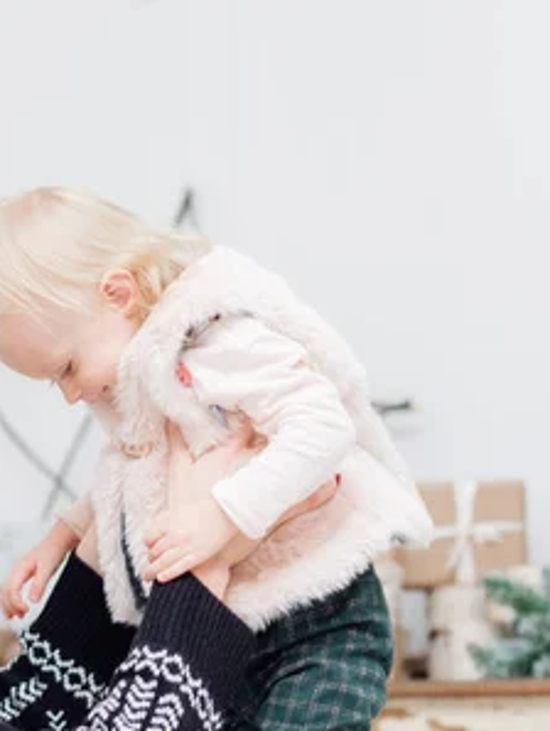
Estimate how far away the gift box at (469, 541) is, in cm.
316.2
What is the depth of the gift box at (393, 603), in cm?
311.9
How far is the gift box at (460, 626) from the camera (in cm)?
305.1
